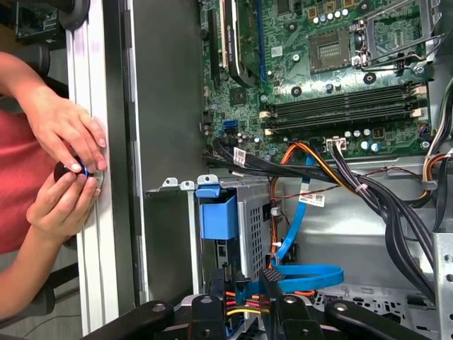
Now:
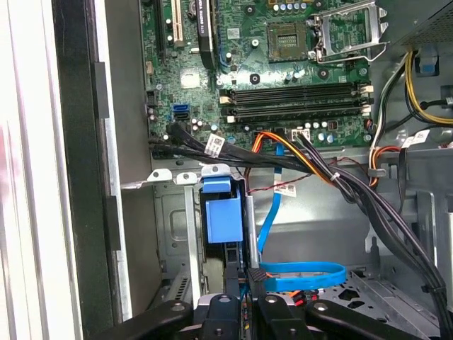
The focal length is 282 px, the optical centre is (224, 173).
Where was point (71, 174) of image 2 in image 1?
[113, 180]
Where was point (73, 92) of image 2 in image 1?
[115, 124]
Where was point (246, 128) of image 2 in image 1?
[285, 139]
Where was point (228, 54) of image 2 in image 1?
[269, 72]
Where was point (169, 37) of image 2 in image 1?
[220, 64]
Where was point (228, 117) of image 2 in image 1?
[266, 130]
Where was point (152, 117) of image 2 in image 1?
[206, 133]
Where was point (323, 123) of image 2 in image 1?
[366, 131]
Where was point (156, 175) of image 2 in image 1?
[168, 182]
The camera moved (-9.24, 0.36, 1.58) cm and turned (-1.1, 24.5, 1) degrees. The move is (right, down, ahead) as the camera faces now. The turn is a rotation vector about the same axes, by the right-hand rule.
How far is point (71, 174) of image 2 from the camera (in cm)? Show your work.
In image 1: (113, 180)
Lens distortion: small
With the camera's turn undone = (113, 180) rotated by (1.1, -24.5, -1) degrees = (-68, 180)
Disparity in x = -68 − 71 = -139 px
Pixels from centre = -68 − 224 = -292 px
Depth = (focal length × move right − pixels from centre × move ahead) ÷ disparity = (282 × (-9.24) − (-292) × 1.58) ÷ (-139) = (-2605.68 − (-461.36)) ÷ (-139) = -2144.32 ÷ (-139) = 15.4 cm
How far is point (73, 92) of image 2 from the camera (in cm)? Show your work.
In image 1: (115, 124)
Lens distortion: small
With the camera's turn undone = (115, 124) rotated by (1.1, -24.5, -1) degrees = (-67, 105)
Disparity in x = -67 − 73 = -140 px
Pixels from centre = -67 − 224 = -291 px
Depth = (focal length × move right − pixels from centre × move ahead) ÷ disparity = (282 × (-9.24) − (-291) × 1.58) ÷ (-140) = (-2605.68 − (-459.78)) ÷ (-140) = -2145.9 ÷ (-140) = 15.3 cm
